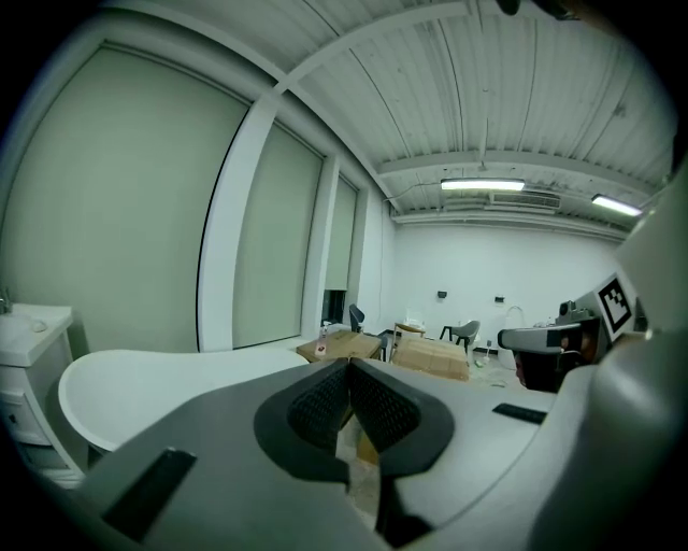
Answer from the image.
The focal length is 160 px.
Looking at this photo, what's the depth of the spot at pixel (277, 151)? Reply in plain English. Along the camera's viewing axis, the spot at pixel (277, 151) is 133 centimeters out.
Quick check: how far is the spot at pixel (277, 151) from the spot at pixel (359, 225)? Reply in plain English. The straight-line distance between the spot at pixel (277, 151) and the spot at pixel (359, 225) is 160 centimeters.
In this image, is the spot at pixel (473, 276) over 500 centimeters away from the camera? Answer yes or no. No
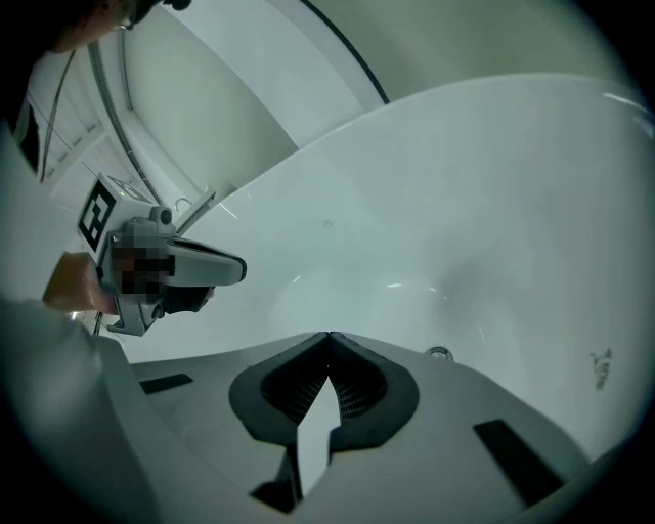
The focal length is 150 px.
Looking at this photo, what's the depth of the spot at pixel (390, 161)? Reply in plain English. Along the camera's viewing axis, the spot at pixel (390, 161) is 23 centimeters out.
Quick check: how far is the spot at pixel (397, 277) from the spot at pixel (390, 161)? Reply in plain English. The straight-line distance between the spot at pixel (397, 277) and the spot at pixel (390, 161) is 32 centimeters.
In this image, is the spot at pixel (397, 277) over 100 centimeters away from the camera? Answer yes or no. No
